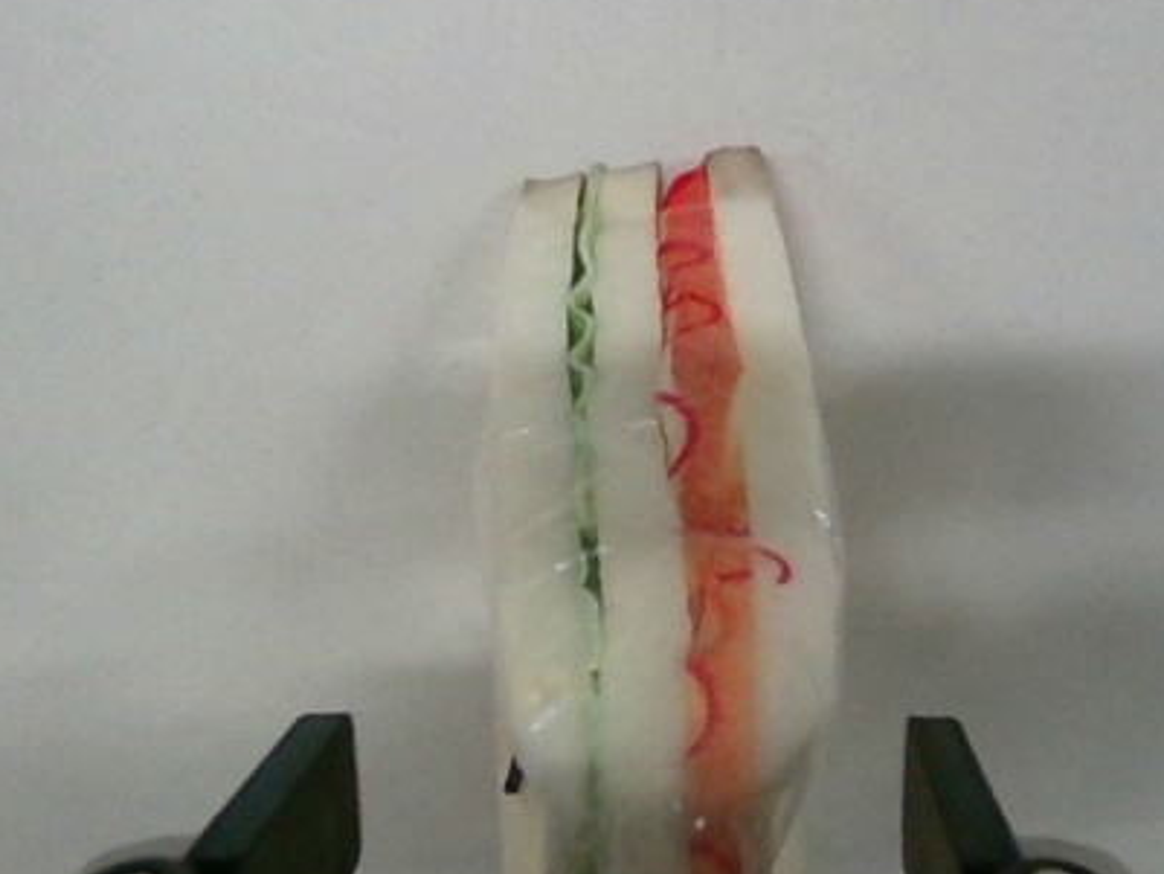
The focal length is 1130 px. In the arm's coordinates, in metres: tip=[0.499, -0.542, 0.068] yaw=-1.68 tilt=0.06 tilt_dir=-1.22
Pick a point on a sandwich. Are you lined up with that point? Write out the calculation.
Sandwich: pixel (666, 608)
Where the gripper would land: (638, 750)
Offset right in the picture: about 0.004 m
Offset up in the picture: about 0.026 m
Picture right, in the arm's axes = (cos(yaw), sin(yaw)) = (cos(-1.68), sin(-1.68)) = (-0.109, -0.994)
Picture up, in the arm's axes = (-sin(yaw), cos(yaw)) = (0.994, -0.109)
Move = offset right * picture right + offset up * picture up = 0.004 * (-0.109, -0.994) + 0.026 * (0.994, -0.109) = (0.025, -0.007) m
New position = tip + move = (0.499, -0.542) + (0.025, -0.007) = (0.524, -0.549) m
Length of the move = sqrt(0.025^2 + (-0.007)^2) = 0.026 m
Lined up (within 0.02 m)? 0.026 >= 0.02, so no
